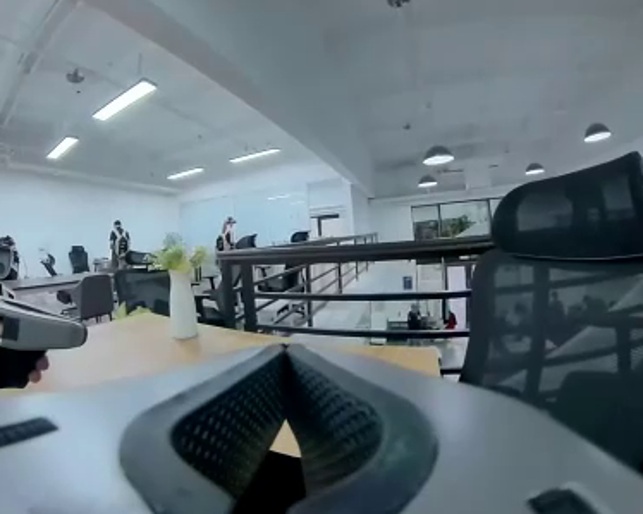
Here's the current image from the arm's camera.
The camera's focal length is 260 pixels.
The depth of the spot at pixel (415,138) is 5.09 meters.
The spot at pixel (389,48) lies at a distance from the spot at pixel (368,21) of about 0.55 meters.
Seen from the camera, the spot at pixel (184,140) lies at a depth of 4.26 meters.
The picture puts the spot at pixel (136,389) at a depth of 0.06 meters.
Of the pair the spot at pixel (389,48) and the spot at pixel (244,57), the one farther out is the spot at pixel (389,48).
Seen from the camera, the spot at pixel (379,33) lies at a depth of 2.36 meters.
The direct distance between the spot at pixel (244,57) and the spot at pixel (136,389) works out to 1.90 meters.
From where the picture was taken, the spot at pixel (368,21) is about 2.17 meters away.
